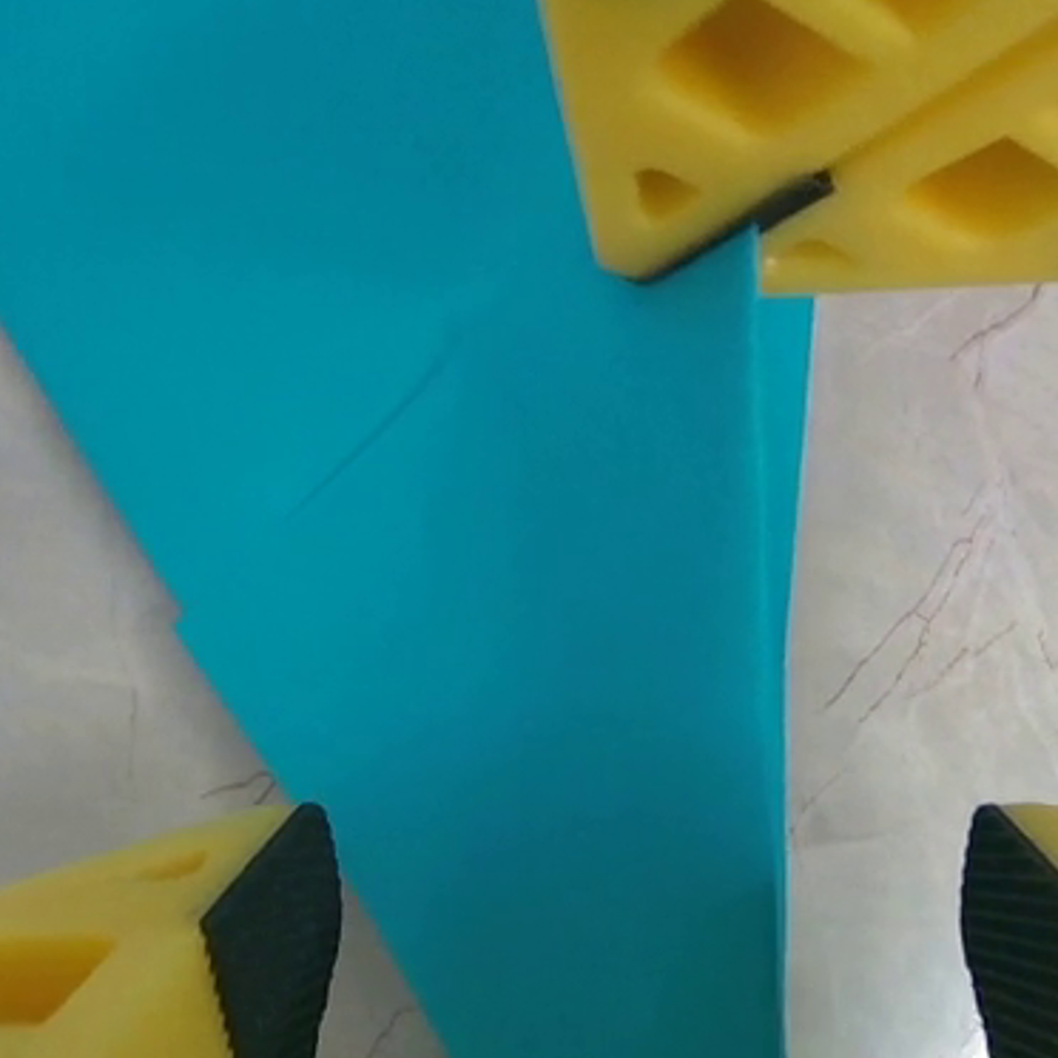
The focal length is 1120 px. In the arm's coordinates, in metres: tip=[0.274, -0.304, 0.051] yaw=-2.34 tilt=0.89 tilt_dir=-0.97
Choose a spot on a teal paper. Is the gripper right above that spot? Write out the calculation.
Teal paper: pixel (459, 473)
Spot straight below the gripper: (604, 876)
Error right in the picture ~ -0.017 m
Error up in the picture ~ 0.039 m
Picture right, in the arm's axes = (cos(yaw), sin(yaw)) = (cos(-2.34), sin(-2.34)) = (-0.696, -0.718)
Picture up, in the arm's axes = (-sin(yaw), cos(yaw)) = (0.718, -0.696)
Move = error right * picture right + error up * picture up = -0.017 * (-0.696, -0.718) + 0.039 * (0.718, -0.696) = (0.040, -0.015) m
New position = tip + move = (0.274, -0.304) + (0.040, -0.015) = (0.314, -0.319) m
Distance to move = sqrt(0.040**2 + (-0.015)**2) = 0.043 m
Lined up (within 0.02 m)? 0.043 >= 0.02, so no
